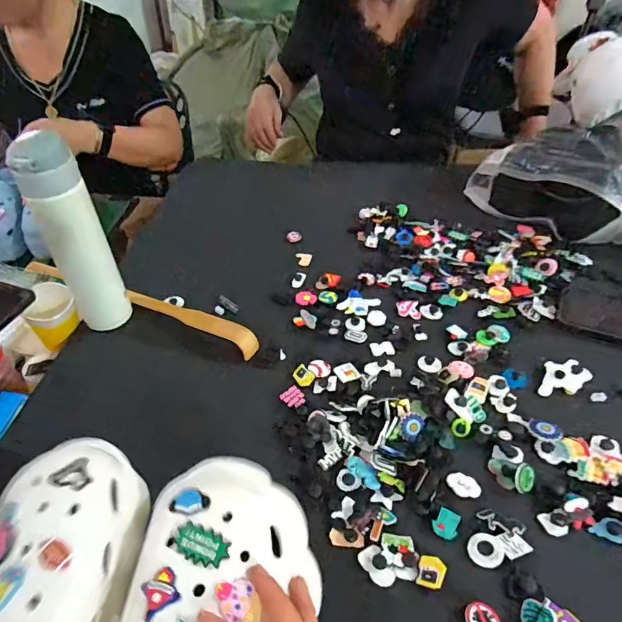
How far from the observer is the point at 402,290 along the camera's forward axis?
1.998 feet

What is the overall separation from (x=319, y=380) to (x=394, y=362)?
92mm

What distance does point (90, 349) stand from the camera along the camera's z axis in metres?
0.500

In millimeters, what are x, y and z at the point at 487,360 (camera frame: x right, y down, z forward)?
(195, 60, 513)

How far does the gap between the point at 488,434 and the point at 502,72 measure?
926 millimetres

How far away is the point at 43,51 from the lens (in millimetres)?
938

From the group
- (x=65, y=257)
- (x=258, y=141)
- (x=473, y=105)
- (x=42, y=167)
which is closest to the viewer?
(x=42, y=167)

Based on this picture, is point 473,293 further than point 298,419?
Yes

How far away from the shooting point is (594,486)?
1.310 feet

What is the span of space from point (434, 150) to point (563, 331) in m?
0.710

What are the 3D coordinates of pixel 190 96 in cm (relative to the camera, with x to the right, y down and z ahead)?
(-55.5, -94.8, 201.2)

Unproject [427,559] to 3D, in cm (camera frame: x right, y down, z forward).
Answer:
(9.1, 20.0, 34.0)

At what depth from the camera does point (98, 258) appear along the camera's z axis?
0.498 m

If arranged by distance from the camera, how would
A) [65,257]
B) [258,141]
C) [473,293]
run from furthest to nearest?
1. [258,141]
2. [473,293]
3. [65,257]

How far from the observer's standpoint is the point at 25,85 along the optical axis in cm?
97.9

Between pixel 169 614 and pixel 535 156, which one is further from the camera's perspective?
pixel 535 156

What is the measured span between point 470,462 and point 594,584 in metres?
0.121

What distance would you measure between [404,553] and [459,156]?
1.022 metres

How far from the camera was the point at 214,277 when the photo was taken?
3.356 ft

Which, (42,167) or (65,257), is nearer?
(42,167)

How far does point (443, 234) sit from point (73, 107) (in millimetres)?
828

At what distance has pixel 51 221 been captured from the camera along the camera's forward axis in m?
0.423

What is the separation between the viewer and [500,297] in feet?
1.949
